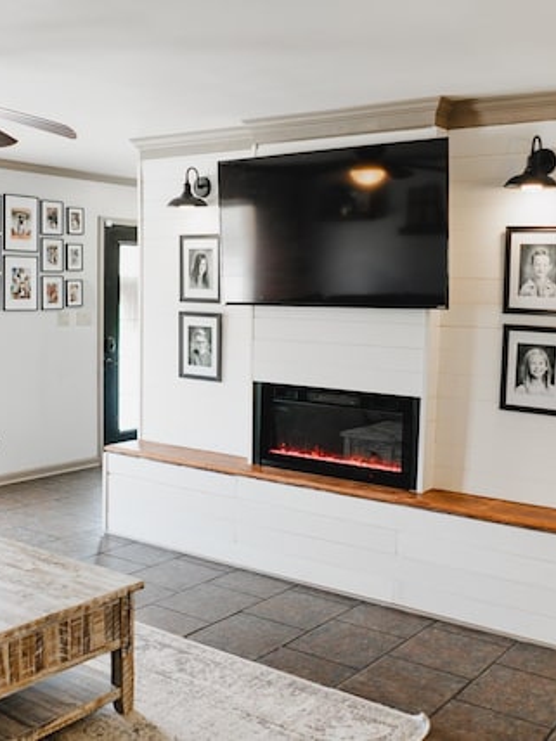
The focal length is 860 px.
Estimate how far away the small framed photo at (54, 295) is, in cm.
661.3
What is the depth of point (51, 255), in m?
6.574
